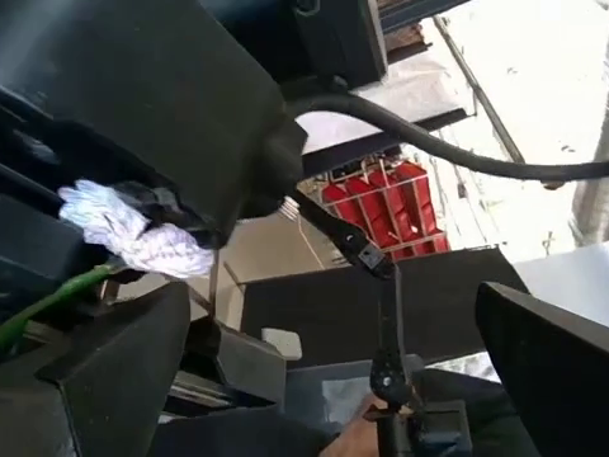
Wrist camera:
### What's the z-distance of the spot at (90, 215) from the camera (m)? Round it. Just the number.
0.1

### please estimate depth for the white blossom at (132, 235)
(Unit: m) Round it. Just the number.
0.1

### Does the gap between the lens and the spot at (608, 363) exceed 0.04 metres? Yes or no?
yes

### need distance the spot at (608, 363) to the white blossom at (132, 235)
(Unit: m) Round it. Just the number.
0.1

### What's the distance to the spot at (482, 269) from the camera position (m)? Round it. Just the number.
2.4

